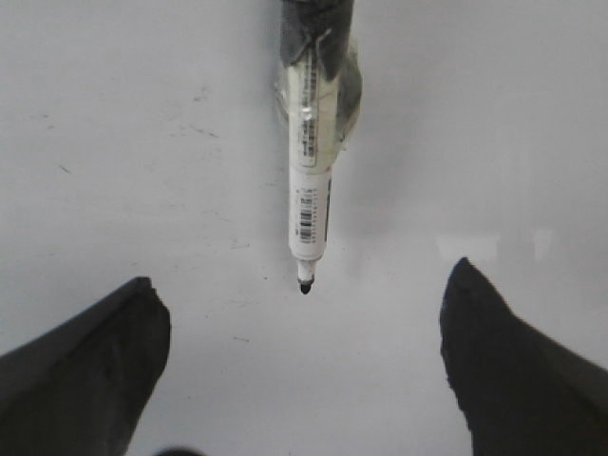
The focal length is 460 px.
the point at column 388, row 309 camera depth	22.3 centimeters.
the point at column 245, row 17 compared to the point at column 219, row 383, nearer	The point at column 245, row 17.
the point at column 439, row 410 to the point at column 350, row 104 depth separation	10.9 centimeters.
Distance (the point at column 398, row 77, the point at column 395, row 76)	0.1 centimeters.
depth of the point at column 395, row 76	16.6 centimeters.
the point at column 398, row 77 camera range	16.6 centimeters.
